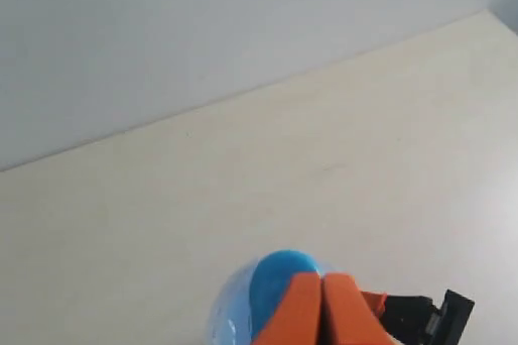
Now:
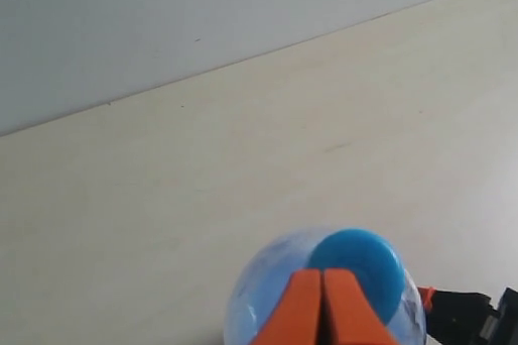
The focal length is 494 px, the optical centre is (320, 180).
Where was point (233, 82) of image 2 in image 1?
[234, 139]
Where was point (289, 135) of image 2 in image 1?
[282, 184]
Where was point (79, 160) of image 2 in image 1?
[105, 207]
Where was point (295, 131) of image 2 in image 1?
[287, 180]
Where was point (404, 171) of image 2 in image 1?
[380, 213]
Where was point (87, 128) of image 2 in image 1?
[111, 180]
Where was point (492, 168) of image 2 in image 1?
[456, 210]
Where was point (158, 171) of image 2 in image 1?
[171, 216]
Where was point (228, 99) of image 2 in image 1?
[230, 154]
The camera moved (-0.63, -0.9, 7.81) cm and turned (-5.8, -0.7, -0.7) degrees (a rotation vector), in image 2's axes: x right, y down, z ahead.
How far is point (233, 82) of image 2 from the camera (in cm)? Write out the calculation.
In image 1: (234, 139)
Lens distortion: small
With the camera's turn undone = (234, 139) rotated by (5.8, 0.7, 0.7) degrees = (240, 87)
Shift in x = 240 - 233 = 7 px, too small to triangulate
Depth ≈ 47.2 cm
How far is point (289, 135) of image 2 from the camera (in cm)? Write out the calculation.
In image 1: (282, 184)
Lens distortion: small
With the camera's turn undone = (282, 184) rotated by (5.8, 0.7, 0.7) degrees = (288, 133)
Shift in y = 133 - 135 = -2 px, too small to triangulate
Depth ≈ 45.5 cm
